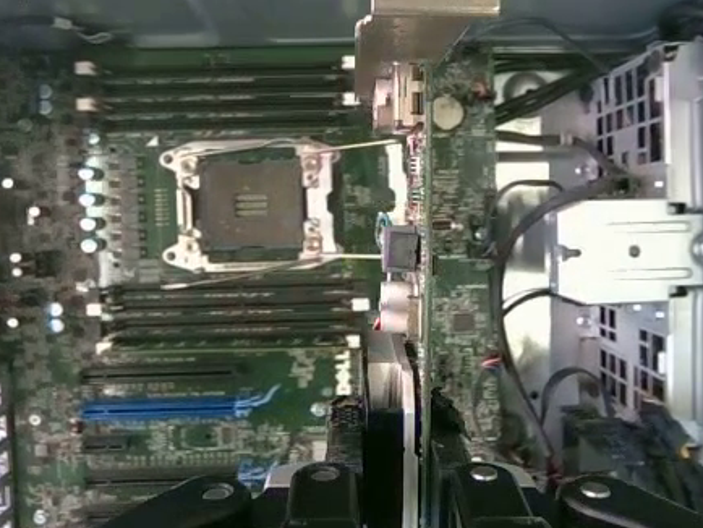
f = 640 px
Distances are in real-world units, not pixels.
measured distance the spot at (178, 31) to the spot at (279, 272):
0.145 m
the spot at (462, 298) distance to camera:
0.376 m
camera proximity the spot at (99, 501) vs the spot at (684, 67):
the spot at (684, 67)
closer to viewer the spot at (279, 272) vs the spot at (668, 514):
the spot at (668, 514)
